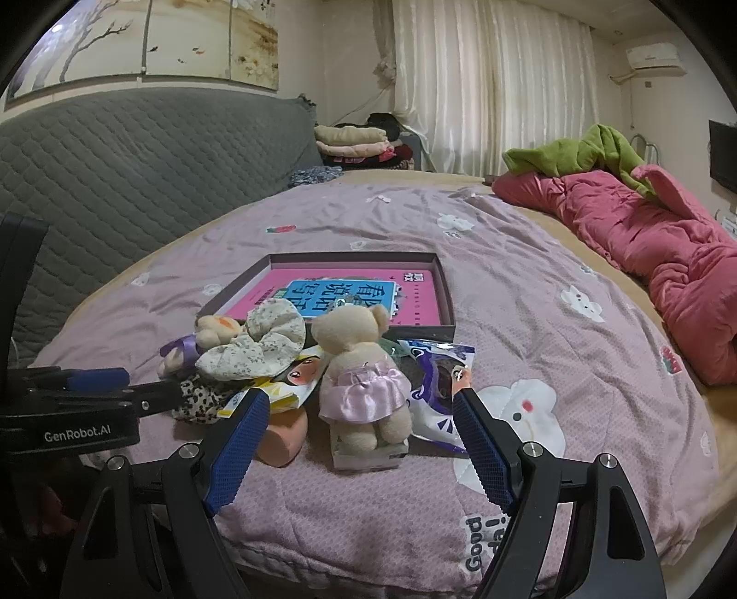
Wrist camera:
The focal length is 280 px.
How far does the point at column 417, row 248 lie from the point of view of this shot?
52.9 centimeters, roughly.
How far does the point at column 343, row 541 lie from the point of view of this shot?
14.5 centimeters, roughly.
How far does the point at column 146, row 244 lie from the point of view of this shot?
61.3 centimeters, roughly.
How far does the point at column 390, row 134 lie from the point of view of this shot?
220.8 centimeters, roughly.
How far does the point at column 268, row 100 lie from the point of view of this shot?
114.1 centimeters, roughly.
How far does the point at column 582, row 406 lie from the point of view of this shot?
20.8 centimeters, roughly.
